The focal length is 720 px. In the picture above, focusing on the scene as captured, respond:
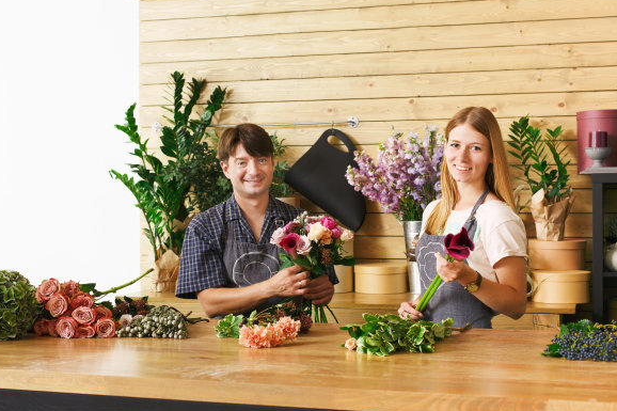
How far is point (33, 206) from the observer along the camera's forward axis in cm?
496

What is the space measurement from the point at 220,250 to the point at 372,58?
194cm

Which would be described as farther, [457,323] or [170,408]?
[457,323]

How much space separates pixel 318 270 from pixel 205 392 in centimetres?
67

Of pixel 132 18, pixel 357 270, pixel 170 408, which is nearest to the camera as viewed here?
pixel 170 408

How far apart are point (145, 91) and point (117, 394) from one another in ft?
10.6

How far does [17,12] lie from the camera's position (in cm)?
494

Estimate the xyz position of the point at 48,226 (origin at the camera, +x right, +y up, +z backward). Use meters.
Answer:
(-1.78, -0.15, -4.94)

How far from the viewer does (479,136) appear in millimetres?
2334

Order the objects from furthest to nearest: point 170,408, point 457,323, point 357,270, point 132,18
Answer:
point 132,18 → point 357,270 → point 457,323 → point 170,408

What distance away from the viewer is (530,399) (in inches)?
54.6

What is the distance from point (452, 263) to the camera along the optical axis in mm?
1874

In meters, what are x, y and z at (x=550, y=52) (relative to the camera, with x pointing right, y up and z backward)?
(1.32, 0.83, -3.92)

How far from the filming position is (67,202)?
488 cm

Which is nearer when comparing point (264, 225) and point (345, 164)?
point (264, 225)

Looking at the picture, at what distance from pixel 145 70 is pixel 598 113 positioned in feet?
8.81

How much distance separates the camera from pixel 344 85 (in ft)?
13.9

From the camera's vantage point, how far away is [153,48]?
455 centimetres

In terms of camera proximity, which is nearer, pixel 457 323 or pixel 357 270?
pixel 457 323

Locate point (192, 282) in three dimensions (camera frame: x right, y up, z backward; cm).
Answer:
(-41, -27, -258)

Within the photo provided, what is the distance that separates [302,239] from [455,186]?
0.68 m

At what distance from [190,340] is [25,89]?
3.50 metres

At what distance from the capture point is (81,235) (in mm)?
4846
